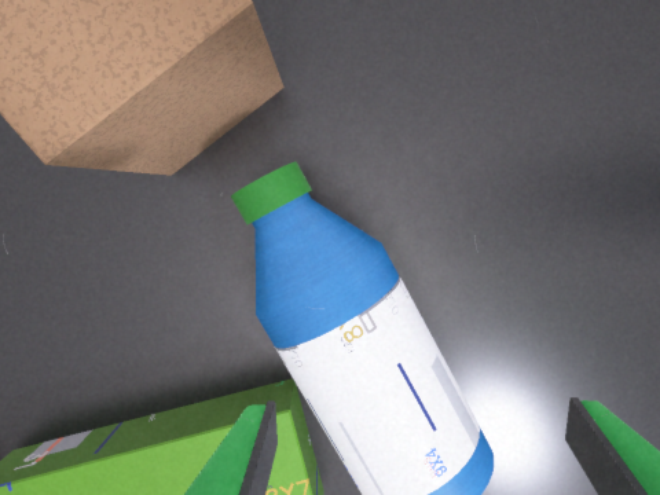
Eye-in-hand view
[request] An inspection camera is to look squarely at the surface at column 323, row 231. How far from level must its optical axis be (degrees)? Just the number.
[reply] 45
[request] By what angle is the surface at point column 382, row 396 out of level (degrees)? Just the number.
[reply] 3
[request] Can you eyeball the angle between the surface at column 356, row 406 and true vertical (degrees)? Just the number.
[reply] 72
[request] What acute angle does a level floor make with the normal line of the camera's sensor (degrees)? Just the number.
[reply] 83
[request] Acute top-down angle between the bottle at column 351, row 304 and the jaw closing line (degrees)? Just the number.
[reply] 62
